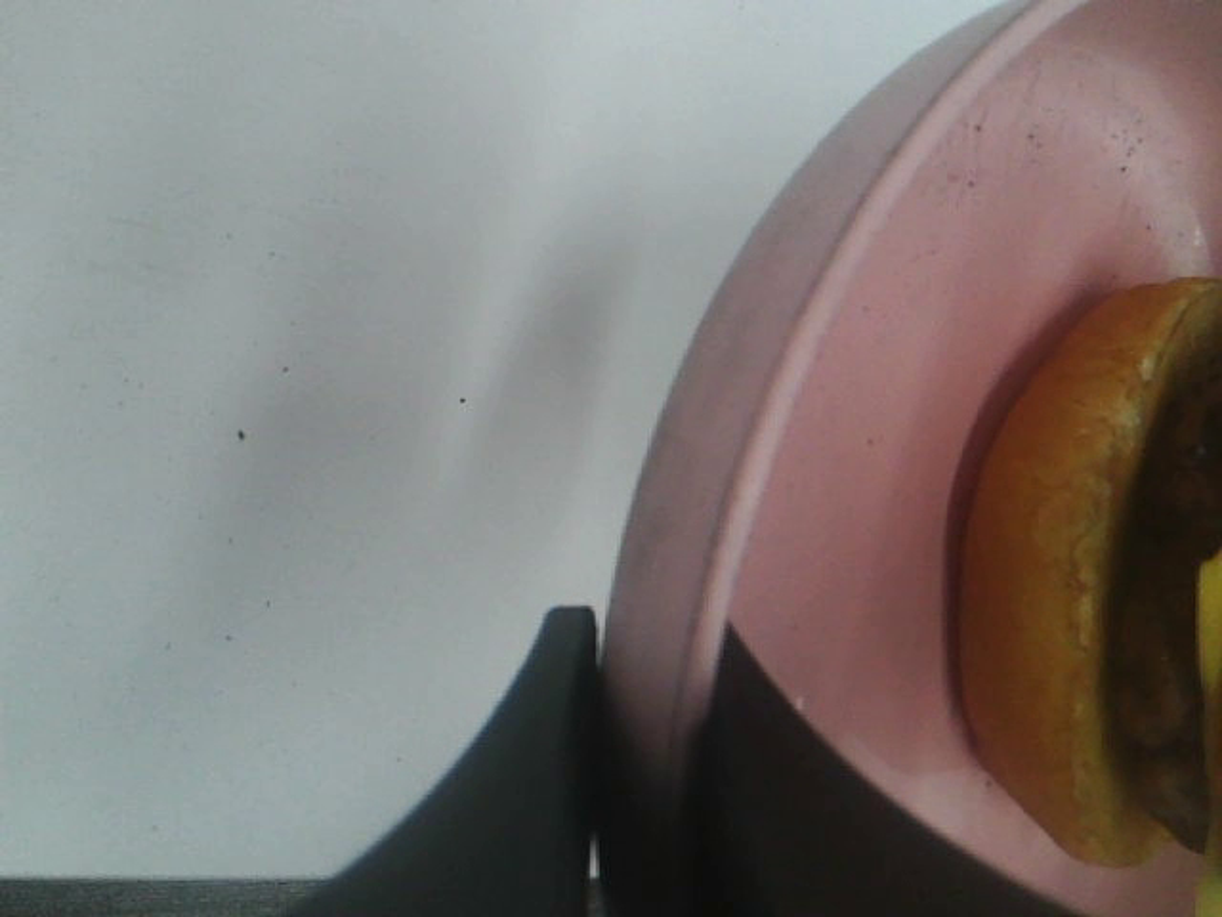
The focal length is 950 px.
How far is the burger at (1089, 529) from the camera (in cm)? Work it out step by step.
Real span ≈ 8.8 cm
Endpoints: (1089, 314), (1089, 862)
Apparent span = 862 - 314 = 548 px
Distance = focal length × real span / apparent span = 950 × 8.8 / 548 = 15.3 cm
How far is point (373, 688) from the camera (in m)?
0.24
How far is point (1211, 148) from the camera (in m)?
0.16
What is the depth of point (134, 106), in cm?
20.4
